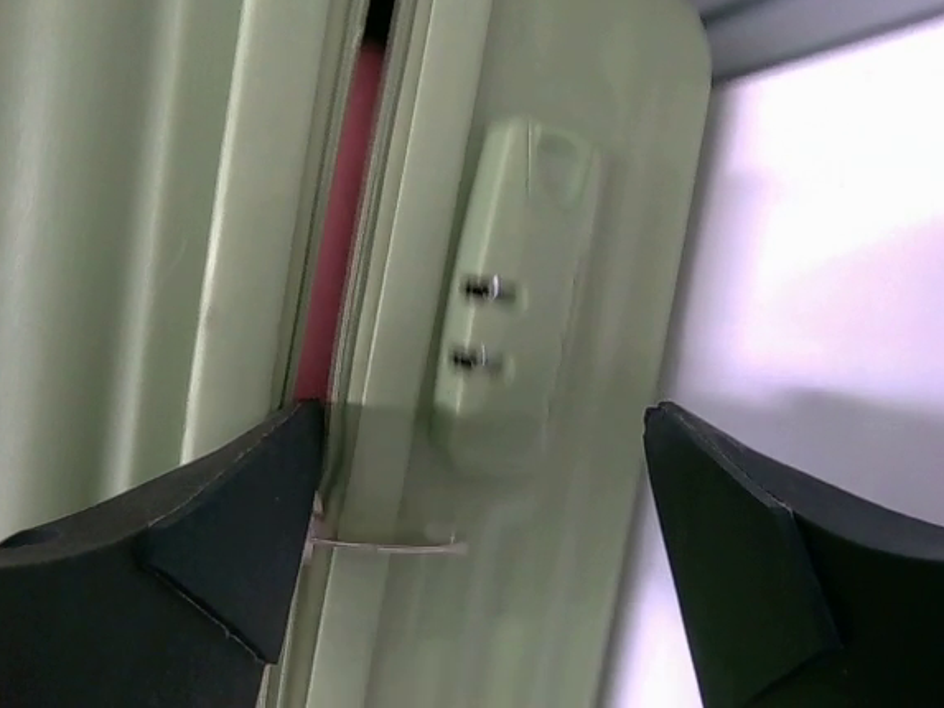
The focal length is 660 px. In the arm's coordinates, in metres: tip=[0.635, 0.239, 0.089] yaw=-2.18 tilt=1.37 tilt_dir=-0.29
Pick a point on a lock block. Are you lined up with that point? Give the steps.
Lock block: pixel (508, 297)
Where the gripper would land if lowered vertically: (477, 416)
Error right in the image ≈ 0.009 m
Error up in the image ≈ 0.027 m
Image right, in the arm's axes = (cos(yaw), sin(yaw)) = (cos(-2.18), sin(-2.18)) = (-0.572, -0.820)
Image up, in the arm's axes = (-sin(yaw), cos(yaw)) = (0.820, -0.572)
Move = error right · image right + error up · image up = 0.009 · (-0.572, -0.820) + 0.027 · (0.820, -0.572) = (0.017, -0.023) m
New position = tip + move = (0.635, 0.239) + (0.017, -0.023) = (0.652, 0.216) m
Length of the move = √(0.017² + (-0.023)²) = 0.029 m
Lined up (within 0.02 m)? 0.029 ≥ 0.02, so no
